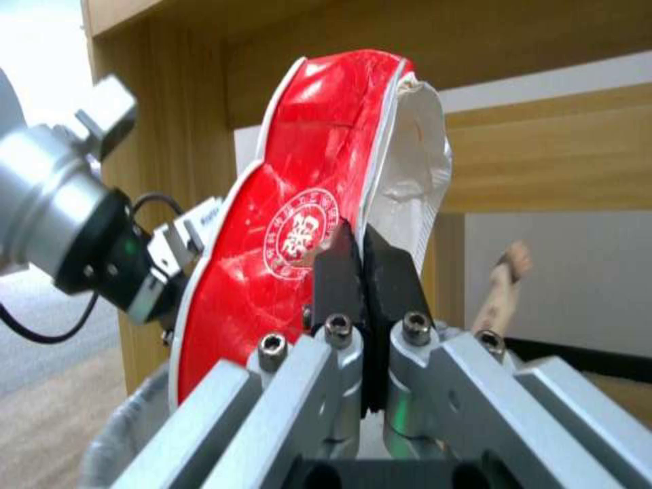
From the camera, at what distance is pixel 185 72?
0.87m

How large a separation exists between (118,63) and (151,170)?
186 mm

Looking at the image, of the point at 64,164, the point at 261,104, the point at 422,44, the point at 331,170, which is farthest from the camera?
the point at 261,104

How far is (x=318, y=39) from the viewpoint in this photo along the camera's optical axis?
833 millimetres

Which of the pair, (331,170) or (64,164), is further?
(64,164)

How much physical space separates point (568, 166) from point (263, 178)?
1.132 ft

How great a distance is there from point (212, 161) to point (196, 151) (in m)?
0.06

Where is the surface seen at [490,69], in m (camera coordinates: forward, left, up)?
(0.679, -0.337, 0.270)

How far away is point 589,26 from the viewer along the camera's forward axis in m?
0.59

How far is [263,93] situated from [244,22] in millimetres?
144

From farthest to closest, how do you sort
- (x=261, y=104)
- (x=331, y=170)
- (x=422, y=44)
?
(x=261, y=104) > (x=422, y=44) > (x=331, y=170)

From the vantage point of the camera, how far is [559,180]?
356 mm

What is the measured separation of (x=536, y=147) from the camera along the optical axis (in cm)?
36.4

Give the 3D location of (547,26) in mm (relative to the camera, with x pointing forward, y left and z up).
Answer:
(622, -418, 309)

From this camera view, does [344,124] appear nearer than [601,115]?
Yes

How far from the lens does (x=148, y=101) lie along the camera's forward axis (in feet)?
2.60

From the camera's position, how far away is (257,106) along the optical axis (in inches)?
37.58

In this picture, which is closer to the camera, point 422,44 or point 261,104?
point 422,44

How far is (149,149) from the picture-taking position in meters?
0.80

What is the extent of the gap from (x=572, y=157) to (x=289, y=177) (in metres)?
0.34

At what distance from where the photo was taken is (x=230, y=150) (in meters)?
1.01

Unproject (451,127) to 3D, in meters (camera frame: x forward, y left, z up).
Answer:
(0.401, -0.152, 0.106)

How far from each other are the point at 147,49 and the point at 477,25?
2.454 feet
